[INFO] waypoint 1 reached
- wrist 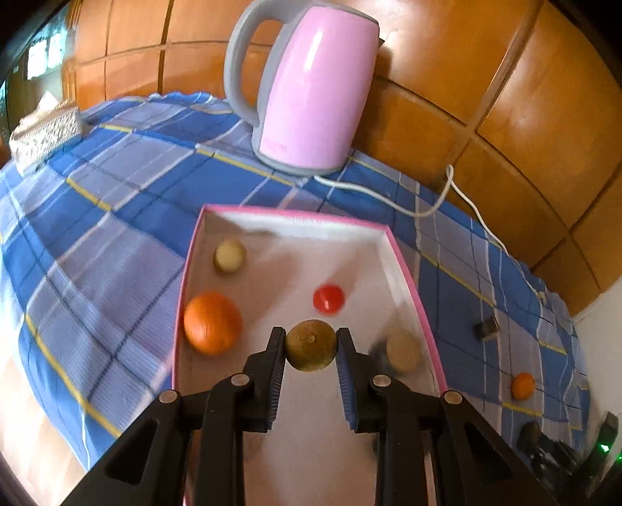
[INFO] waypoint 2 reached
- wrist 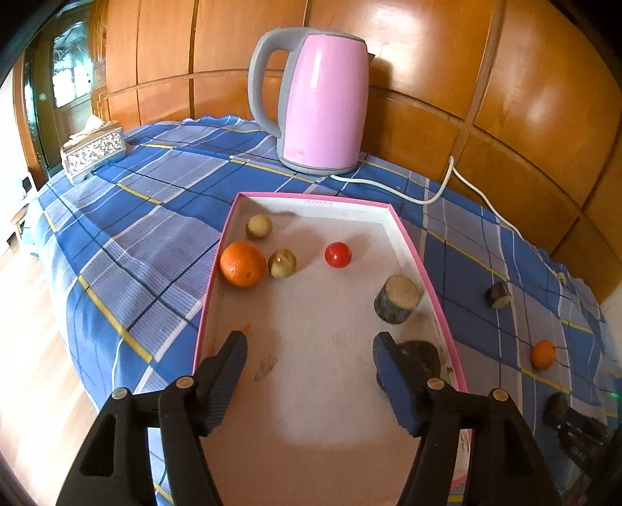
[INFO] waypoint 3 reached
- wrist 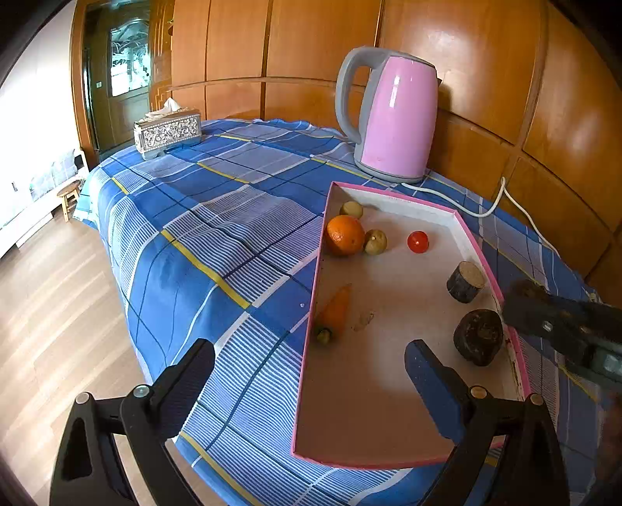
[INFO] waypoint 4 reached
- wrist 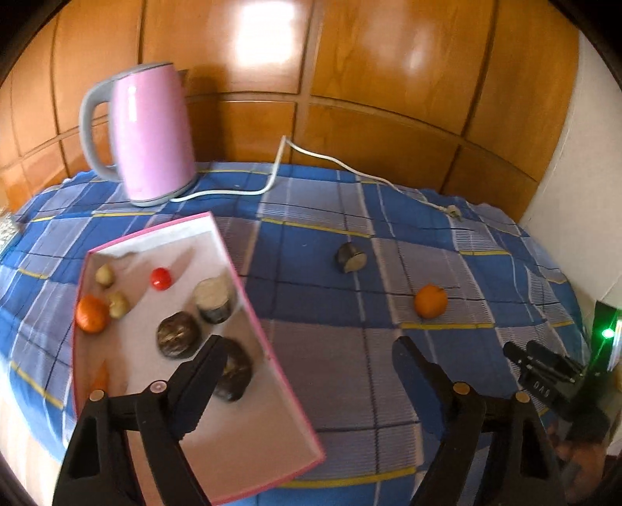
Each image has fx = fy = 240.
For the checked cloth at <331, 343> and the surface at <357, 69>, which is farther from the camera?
The surface at <357, 69>
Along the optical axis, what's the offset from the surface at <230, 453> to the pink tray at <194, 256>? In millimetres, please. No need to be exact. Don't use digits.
One hundred thirty-one millimetres
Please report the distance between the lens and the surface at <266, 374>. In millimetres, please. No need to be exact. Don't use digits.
One hundred eighty-six millimetres
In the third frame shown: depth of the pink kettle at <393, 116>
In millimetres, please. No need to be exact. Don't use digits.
Three hundred fourteen millimetres
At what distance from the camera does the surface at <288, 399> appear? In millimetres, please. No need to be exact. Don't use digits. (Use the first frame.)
One hundred forty-six millimetres
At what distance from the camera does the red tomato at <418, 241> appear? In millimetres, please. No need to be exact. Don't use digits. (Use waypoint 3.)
Two hundred forty millimetres
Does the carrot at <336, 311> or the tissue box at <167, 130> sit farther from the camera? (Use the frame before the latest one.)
The tissue box
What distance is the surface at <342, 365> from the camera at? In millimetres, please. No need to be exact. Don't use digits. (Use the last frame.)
Two hundred six millimetres
